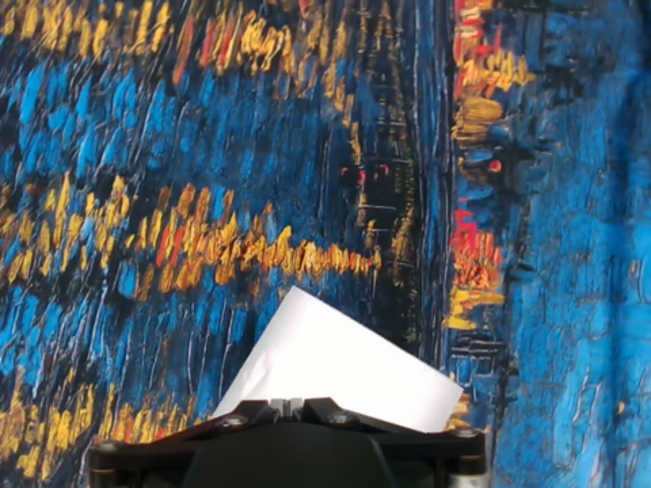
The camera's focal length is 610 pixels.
What's the camera's distance to the point at (417, 191)?
(A) 426 mm (B) 851 mm (C) 1698 mm (D) 3391 mm
Answer: (A) 426 mm
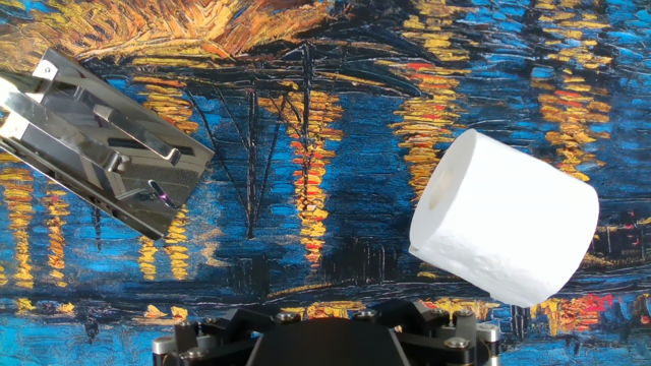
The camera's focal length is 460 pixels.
What's the camera's distance to the point at (348, 40)?
(A) 445 mm (B) 969 mm
Answer: (A) 445 mm
